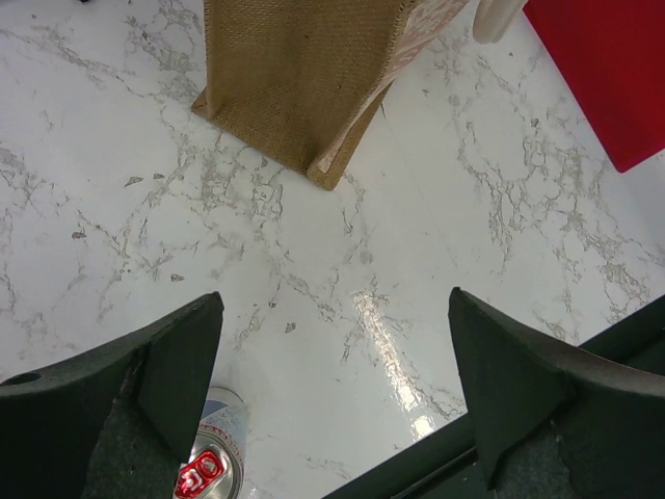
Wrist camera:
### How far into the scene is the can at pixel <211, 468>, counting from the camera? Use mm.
The can at pixel <211, 468> sits about 202 mm away.

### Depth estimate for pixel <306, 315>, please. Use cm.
About 35.7 cm from the camera.

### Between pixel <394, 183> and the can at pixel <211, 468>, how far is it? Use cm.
I get 28.5 cm.

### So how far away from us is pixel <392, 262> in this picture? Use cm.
Estimated at 38.0 cm.

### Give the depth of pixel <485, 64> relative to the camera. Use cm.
That's 43.8 cm.

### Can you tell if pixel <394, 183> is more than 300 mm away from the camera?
yes

